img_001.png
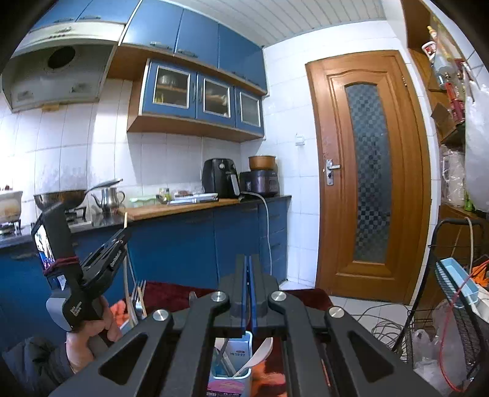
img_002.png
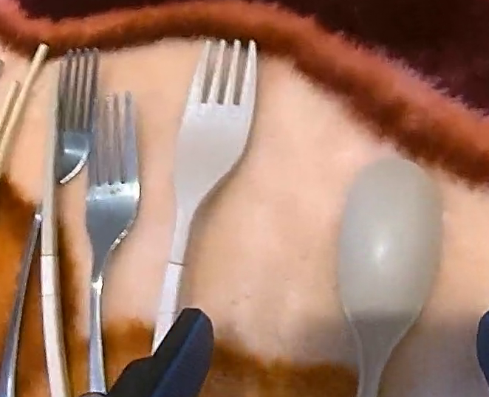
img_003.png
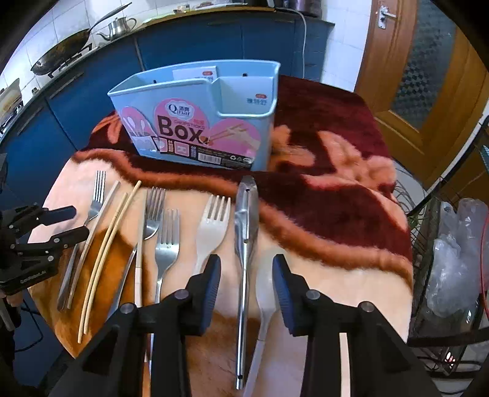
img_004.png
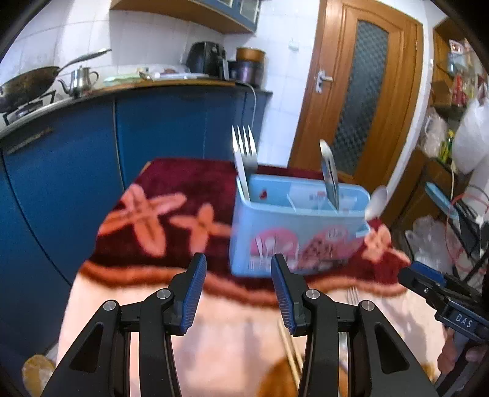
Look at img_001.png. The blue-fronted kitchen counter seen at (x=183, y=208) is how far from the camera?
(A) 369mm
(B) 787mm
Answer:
B
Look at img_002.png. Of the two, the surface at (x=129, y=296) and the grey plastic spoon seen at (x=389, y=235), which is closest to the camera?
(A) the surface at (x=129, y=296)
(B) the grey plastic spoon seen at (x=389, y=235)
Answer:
B
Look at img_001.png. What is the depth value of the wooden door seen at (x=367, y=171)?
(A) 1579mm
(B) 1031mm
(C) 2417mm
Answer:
B
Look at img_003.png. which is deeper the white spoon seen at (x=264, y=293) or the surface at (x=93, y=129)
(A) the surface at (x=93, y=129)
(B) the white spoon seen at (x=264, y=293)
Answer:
A
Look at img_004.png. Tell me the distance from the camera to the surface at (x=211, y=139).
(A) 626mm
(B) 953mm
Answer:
B
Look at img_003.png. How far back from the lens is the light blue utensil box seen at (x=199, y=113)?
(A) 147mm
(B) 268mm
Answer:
A
